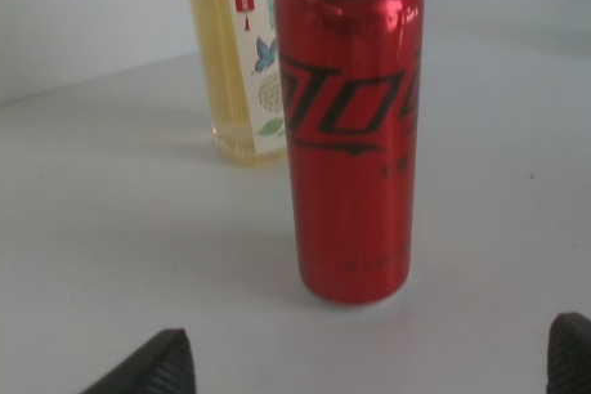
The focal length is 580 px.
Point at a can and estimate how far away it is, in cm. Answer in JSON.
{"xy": [350, 144], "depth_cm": 21.9}
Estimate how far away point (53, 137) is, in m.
0.429
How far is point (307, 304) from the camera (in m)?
0.277
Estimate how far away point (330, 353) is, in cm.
25.0
